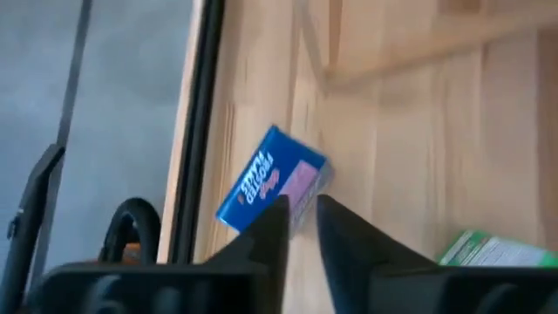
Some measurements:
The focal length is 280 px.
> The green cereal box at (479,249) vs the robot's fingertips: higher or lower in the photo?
Lower
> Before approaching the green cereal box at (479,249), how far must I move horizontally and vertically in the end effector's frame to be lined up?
Right 0.136 m / down 0.076 m
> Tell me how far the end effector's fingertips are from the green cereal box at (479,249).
0.172 m
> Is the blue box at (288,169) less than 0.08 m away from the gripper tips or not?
Yes
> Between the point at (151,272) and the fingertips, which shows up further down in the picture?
The point at (151,272)
